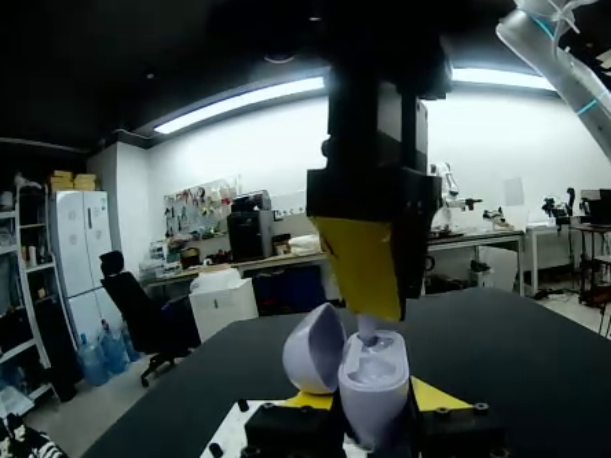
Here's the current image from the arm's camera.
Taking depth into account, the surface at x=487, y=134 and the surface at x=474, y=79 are 0.66m apart.
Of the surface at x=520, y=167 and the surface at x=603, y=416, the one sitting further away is the surface at x=520, y=167.
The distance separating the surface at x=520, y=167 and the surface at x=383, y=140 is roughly 3.45m.
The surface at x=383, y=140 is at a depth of 0.07m.
